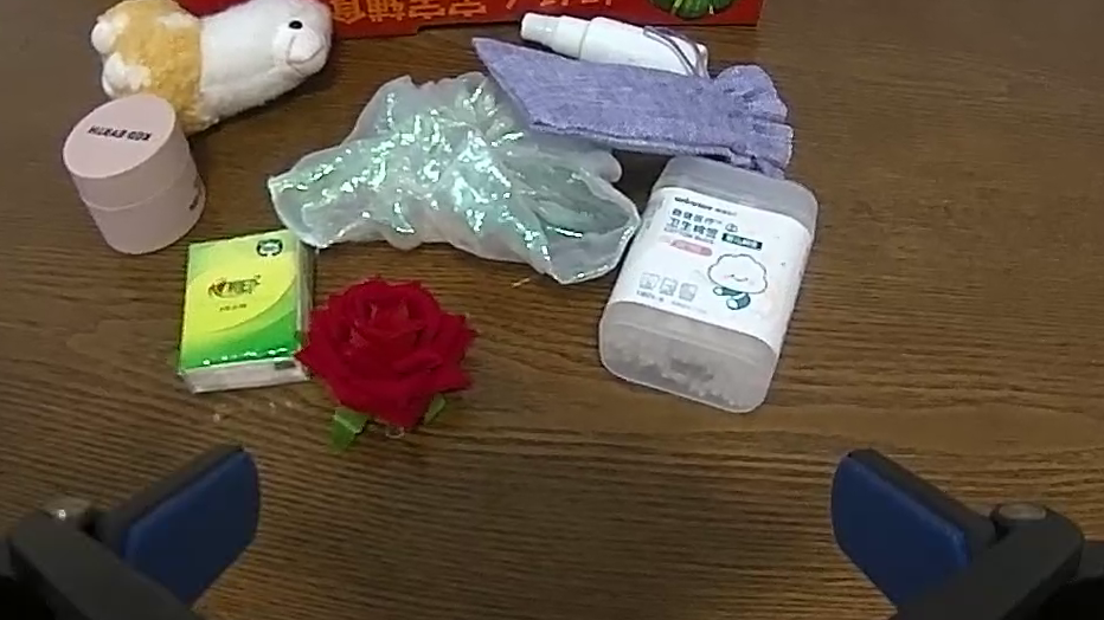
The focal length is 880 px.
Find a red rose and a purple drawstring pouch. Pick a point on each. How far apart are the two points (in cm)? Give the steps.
Red rose: at (389, 341), depth ≈ 30.5 cm
Purple drawstring pouch: at (631, 97), depth ≈ 33.1 cm
Difference in the image plane ≈ 12.5 cm
Depth difference = 33.1 - 30.5 = 2.6 cm
Total distance = √(difference in the image plane² + depth difference²) = √(12.5² + 2.6²) = 12.8 cm
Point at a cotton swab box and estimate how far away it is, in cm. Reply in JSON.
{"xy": [708, 282], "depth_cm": 30.3}
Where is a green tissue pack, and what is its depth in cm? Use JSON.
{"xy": [246, 311], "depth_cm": 32.6}
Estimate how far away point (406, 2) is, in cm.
46.1
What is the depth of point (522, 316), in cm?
34.7
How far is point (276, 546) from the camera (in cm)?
28.4
